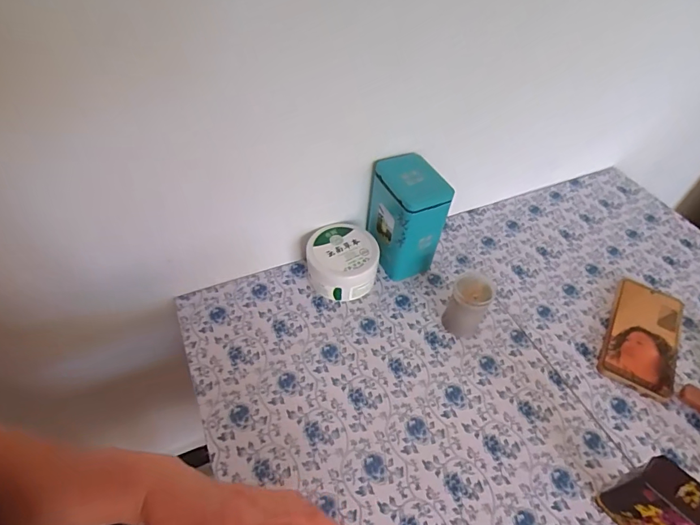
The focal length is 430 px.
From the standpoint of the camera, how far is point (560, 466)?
1.454ft

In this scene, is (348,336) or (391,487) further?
(348,336)

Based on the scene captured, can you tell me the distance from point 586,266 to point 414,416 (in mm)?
358

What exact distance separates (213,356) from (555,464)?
1.268ft

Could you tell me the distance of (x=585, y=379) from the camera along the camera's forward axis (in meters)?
0.509

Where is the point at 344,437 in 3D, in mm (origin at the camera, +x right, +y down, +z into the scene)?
(-5, 182, 448)

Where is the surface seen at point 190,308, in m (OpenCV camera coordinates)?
(-0.201, 0.058, 0.537)

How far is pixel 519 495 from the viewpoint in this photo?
422mm

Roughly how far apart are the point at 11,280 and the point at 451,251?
1.788ft

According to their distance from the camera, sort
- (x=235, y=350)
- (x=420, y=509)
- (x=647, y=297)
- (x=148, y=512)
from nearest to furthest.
(x=148, y=512) < (x=420, y=509) < (x=235, y=350) < (x=647, y=297)

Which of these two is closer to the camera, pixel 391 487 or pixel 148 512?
pixel 148 512

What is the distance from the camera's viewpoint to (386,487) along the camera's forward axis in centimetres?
41.8

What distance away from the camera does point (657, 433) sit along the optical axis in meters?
0.475

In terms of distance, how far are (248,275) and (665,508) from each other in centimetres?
48.8

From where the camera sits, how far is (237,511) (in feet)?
0.905

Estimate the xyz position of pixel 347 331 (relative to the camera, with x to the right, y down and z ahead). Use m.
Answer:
(-0.004, 0.085, 0.531)

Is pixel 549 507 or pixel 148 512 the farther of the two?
pixel 549 507

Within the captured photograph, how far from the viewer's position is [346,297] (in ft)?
1.807

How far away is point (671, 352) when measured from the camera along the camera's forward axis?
532mm

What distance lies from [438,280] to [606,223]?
1.062ft

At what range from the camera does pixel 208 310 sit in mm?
536

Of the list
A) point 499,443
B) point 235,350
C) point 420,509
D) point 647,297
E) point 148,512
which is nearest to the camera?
point 148,512

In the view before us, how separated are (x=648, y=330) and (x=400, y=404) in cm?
33.8
